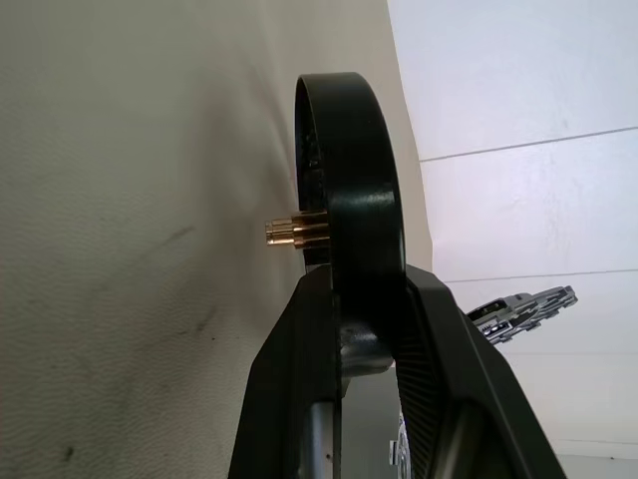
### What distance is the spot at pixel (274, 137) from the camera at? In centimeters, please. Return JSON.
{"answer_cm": 15.7}

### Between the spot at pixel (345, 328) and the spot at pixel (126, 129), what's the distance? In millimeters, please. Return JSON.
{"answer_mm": 65}

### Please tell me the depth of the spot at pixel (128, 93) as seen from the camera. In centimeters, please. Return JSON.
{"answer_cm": 9.0}

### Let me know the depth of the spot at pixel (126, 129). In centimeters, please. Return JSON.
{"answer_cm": 8.8}

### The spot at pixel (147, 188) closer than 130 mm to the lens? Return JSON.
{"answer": true}

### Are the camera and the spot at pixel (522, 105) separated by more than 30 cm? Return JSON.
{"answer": true}

